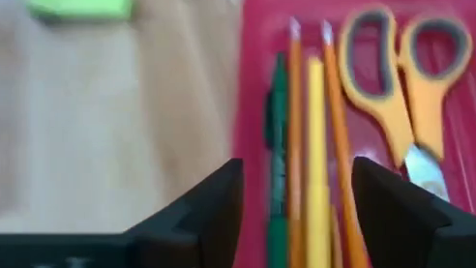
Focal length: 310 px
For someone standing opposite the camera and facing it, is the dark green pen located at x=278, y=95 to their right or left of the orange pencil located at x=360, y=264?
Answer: Right
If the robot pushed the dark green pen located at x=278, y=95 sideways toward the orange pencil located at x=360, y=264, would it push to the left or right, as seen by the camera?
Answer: Right
